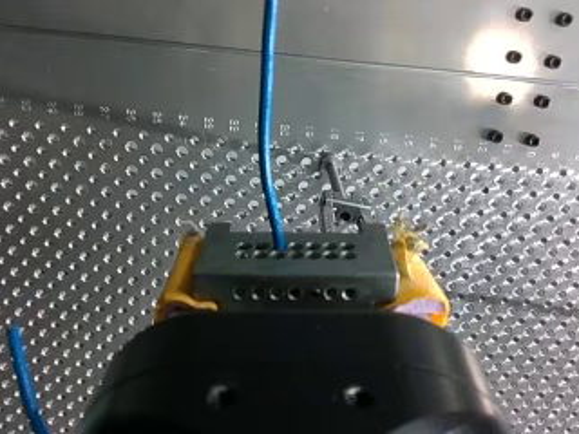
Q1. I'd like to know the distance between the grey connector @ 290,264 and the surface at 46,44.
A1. 36.4 centimetres

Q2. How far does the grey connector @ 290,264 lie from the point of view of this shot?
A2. 12.0 centimetres

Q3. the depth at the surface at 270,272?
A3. 11.8 centimetres

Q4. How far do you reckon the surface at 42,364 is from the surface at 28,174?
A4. 18.5 centimetres

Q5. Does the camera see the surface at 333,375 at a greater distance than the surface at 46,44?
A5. no

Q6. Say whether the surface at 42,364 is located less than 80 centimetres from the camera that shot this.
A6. yes

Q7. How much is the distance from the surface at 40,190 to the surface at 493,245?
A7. 38.3 centimetres

